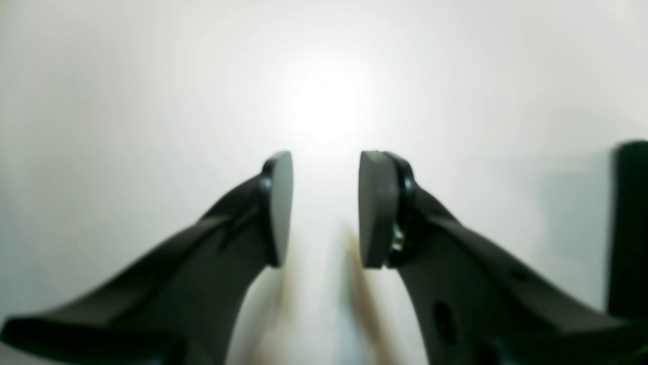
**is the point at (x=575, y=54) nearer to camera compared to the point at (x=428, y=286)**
Nope.

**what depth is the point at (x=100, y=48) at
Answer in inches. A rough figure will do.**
7 in.

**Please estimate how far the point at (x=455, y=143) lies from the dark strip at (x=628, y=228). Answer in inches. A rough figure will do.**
4 in.

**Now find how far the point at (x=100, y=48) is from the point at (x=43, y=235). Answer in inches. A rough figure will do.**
5 in.

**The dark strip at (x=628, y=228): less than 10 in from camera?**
Yep.

